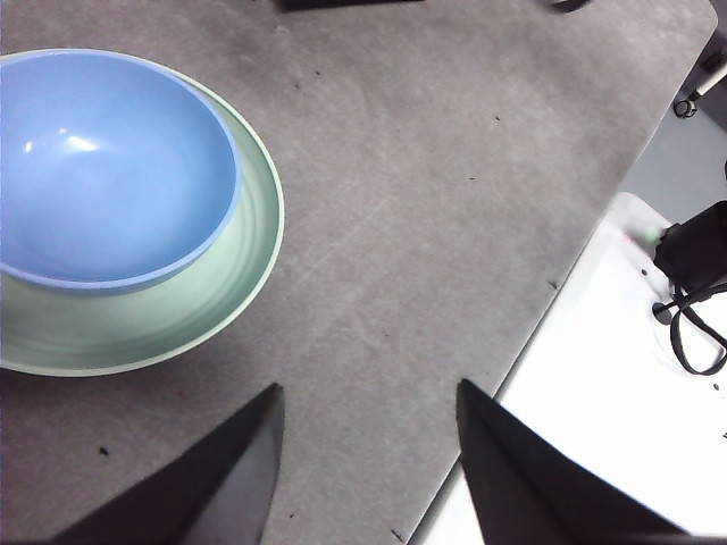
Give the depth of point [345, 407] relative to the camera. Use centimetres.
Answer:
31.0 cm
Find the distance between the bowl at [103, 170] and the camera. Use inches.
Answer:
11.2 in
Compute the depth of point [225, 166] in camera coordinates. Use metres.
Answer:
0.280 m
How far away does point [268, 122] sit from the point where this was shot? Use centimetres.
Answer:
37.1 cm
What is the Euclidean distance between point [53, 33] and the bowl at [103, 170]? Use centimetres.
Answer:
13.1 cm
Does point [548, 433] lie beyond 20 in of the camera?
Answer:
no
